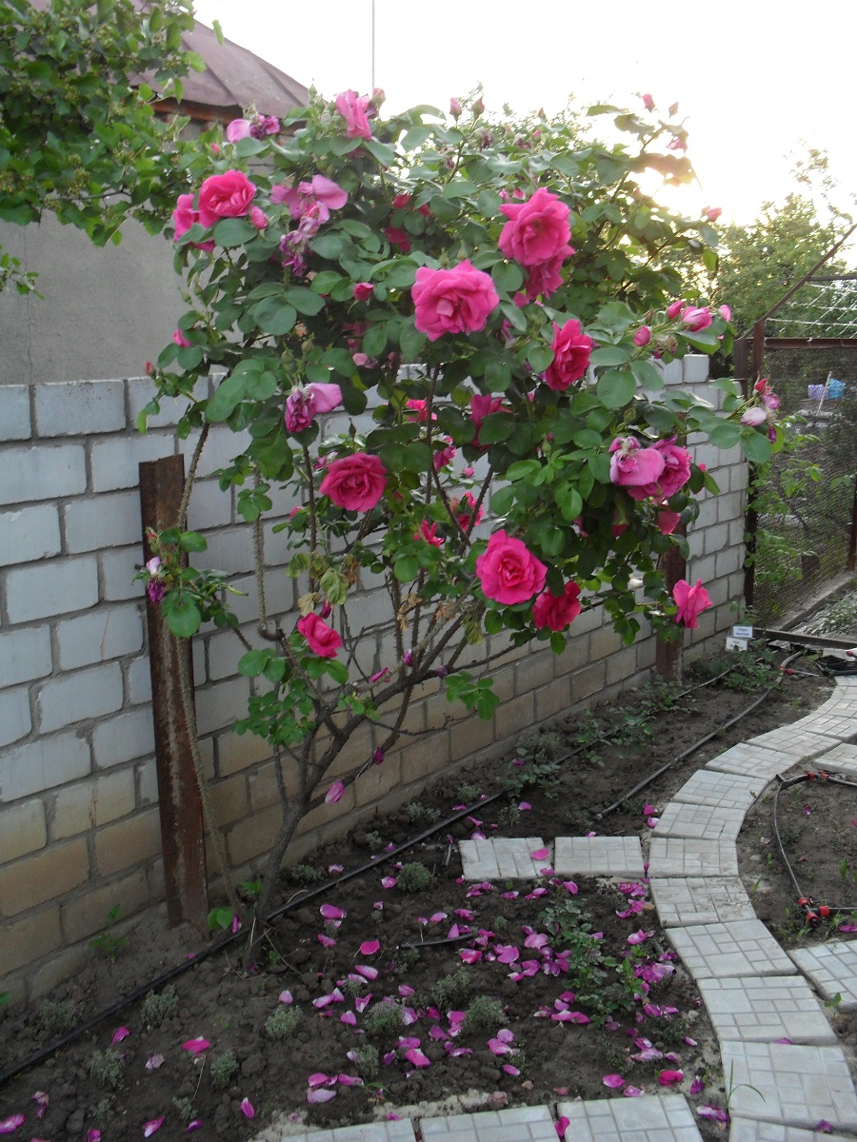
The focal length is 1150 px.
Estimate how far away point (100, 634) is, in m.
2.89
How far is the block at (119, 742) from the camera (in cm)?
308.3
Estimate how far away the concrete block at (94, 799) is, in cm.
302.8
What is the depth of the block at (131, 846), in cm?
308.8
